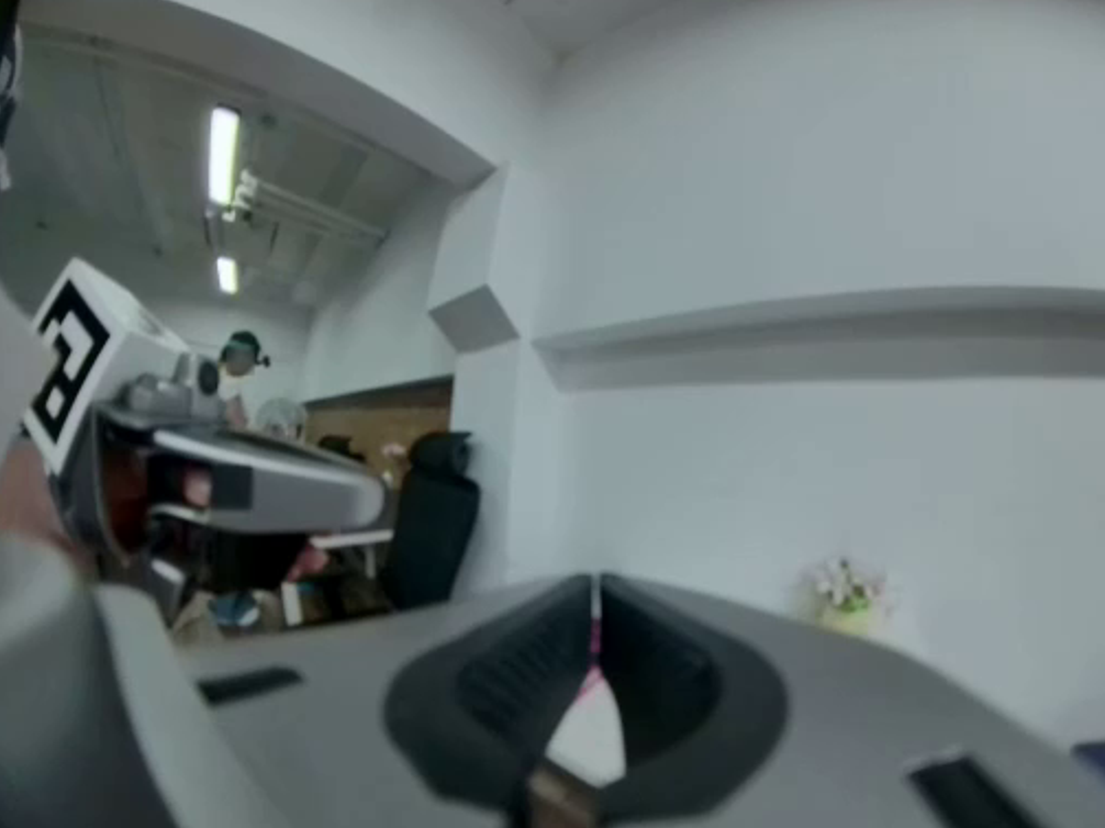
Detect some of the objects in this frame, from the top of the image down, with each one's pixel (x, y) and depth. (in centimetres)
black office chair: [436, 515], 98.2 cm
flower pot: [864, 622], 49.0 cm

